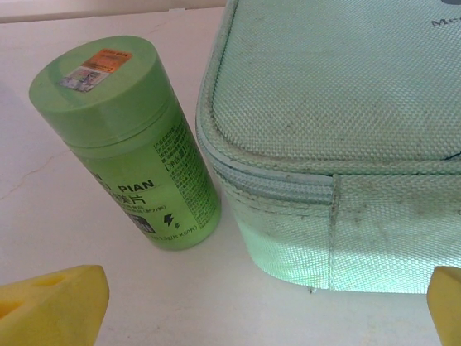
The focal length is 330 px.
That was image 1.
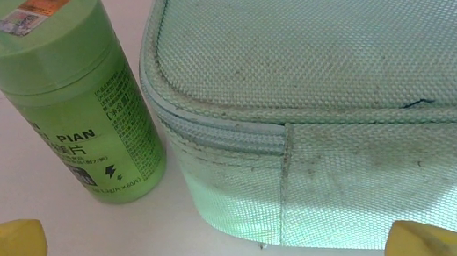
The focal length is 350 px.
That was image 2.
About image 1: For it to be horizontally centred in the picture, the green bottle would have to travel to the right.
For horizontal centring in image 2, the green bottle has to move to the right.
